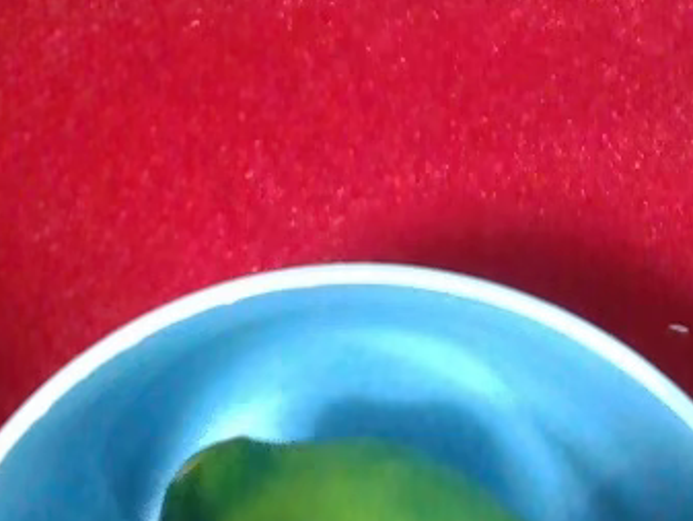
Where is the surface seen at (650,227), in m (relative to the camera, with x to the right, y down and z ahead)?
(0.049, -0.005, 0.203)

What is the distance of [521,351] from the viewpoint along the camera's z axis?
17.5 cm

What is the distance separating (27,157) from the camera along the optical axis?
20.8 centimetres

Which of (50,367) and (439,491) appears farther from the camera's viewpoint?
(50,367)

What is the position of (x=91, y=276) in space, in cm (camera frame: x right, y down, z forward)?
(-4.2, 0.3, 20.6)

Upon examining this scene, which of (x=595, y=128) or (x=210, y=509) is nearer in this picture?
(x=210, y=509)

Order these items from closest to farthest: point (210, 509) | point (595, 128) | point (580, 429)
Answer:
point (210, 509) → point (580, 429) → point (595, 128)

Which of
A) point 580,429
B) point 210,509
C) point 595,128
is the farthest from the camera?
point 595,128

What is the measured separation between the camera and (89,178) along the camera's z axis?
207mm

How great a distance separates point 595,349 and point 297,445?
0.04m

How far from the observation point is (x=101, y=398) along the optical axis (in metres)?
0.17

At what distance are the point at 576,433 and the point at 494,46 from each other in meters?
0.07

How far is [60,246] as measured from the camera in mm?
207

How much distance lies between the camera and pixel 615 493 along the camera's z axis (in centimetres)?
18.4

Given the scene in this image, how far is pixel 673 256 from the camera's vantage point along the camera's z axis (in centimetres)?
20.3

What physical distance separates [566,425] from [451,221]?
0.04m

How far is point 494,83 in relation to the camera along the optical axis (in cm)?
20.5

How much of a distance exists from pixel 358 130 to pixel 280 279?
6.5 cm

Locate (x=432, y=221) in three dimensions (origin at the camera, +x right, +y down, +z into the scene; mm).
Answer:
(14, -6, 204)

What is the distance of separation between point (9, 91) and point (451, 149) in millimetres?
73

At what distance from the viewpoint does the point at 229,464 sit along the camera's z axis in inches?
6.32
